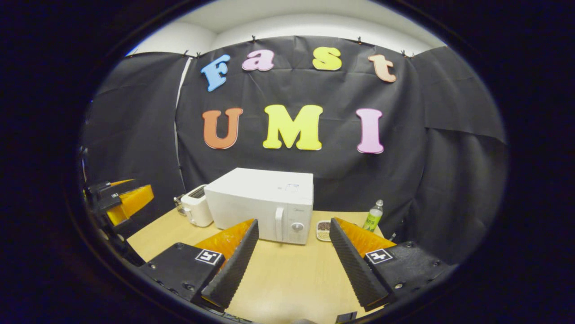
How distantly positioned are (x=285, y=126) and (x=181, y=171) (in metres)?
0.94

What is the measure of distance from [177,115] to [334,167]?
1.33 metres

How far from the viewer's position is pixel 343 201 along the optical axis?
868 mm

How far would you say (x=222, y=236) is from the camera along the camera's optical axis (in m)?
0.10

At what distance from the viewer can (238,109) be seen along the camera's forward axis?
0.81 metres

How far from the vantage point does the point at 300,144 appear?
33.58 inches

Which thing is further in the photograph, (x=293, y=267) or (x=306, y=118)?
(x=306, y=118)

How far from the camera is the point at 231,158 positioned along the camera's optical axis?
0.90 m

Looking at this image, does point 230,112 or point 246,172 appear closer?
point 246,172

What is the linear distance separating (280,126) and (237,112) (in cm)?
30.5

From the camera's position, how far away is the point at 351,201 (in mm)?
855

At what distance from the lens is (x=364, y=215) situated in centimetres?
70.4

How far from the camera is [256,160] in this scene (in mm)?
889

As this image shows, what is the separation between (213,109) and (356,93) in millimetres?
945

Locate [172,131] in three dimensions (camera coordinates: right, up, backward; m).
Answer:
(-0.923, 0.304, -0.817)

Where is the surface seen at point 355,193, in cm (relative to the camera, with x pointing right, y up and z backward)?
(41.6, -19.9, -83.6)

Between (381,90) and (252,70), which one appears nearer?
(381,90)

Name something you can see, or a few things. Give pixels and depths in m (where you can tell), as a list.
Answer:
- wooden table (287, 278)
- divided food tray (323, 230): 0.596 m
- white microwave oven (265, 204): 0.463 m
